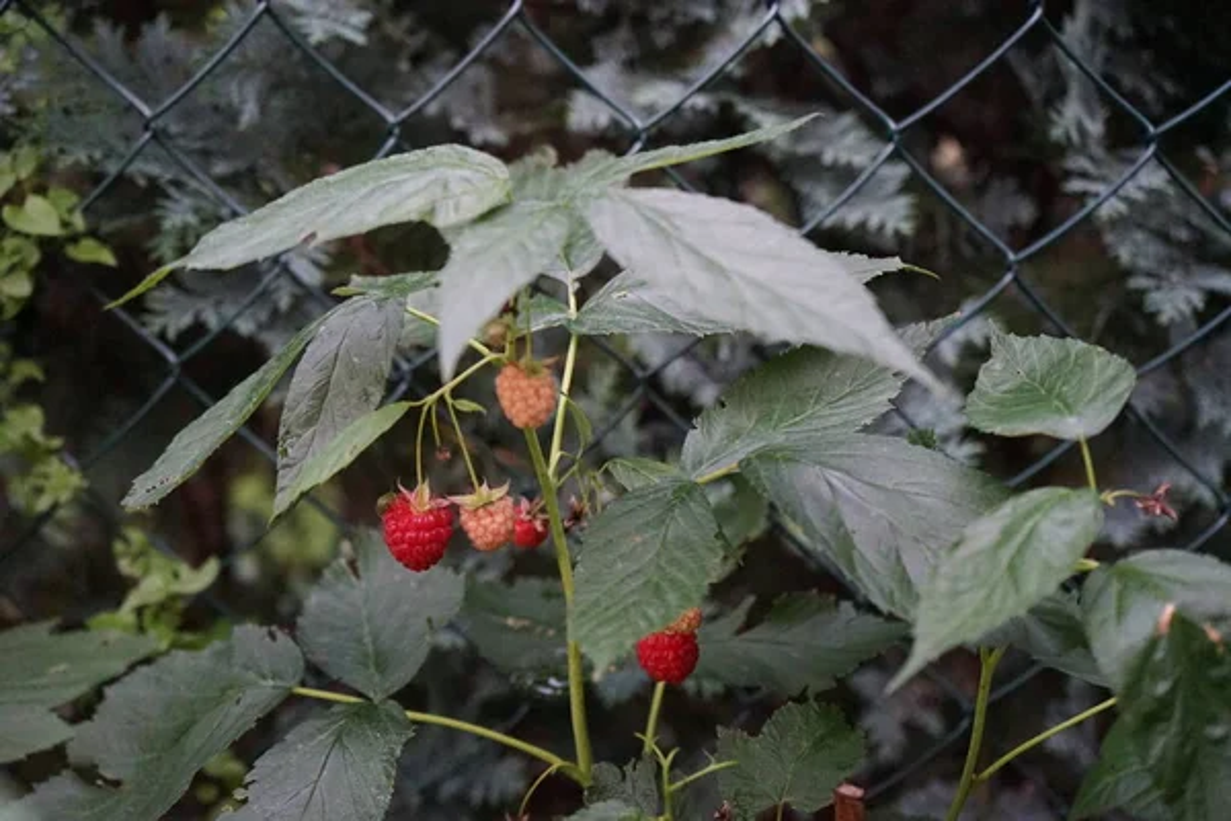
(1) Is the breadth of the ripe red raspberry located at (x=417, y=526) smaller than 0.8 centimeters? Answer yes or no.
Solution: no
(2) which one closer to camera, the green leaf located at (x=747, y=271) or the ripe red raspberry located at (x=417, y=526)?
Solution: the green leaf
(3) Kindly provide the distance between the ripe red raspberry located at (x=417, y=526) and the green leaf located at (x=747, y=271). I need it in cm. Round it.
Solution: approx. 15 centimeters
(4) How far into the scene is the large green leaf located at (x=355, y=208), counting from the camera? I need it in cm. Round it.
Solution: approx. 43 centimeters
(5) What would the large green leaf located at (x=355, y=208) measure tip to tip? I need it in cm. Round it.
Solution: approx. 9 centimeters
